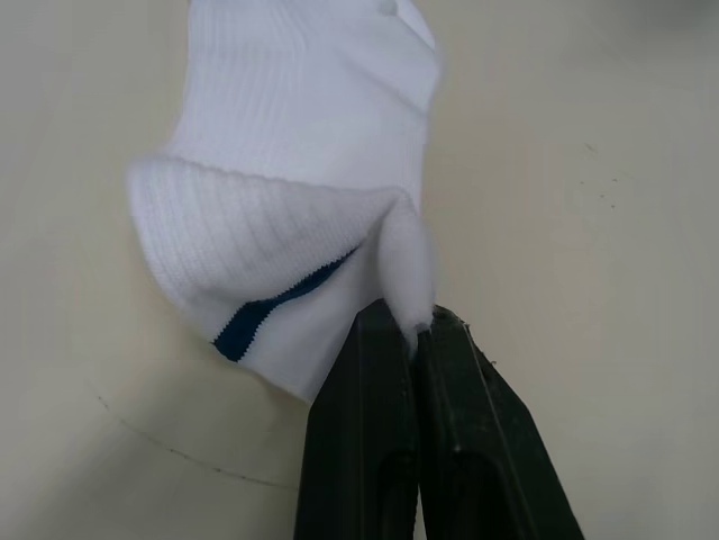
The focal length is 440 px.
the spot at pixel 351,352 z-depth (centimetres): 7.0
measured depth of the spot at pixel 315,32 (centimetres): 13.5
the spot at pixel 264,44/the spot at pixel 218,140 farther from lens: spot at pixel 264,44
the spot at pixel 218,140 / the spot at pixel 182,244 distance (centimetres): 3.3
the spot at pixel 182,244 observed depth (centimetres): 8.9
sensor-to-spot at pixel 110,442 distance (centimetres): 10.0
the spot at pixel 70,399 range from camera (centimetres): 10.3
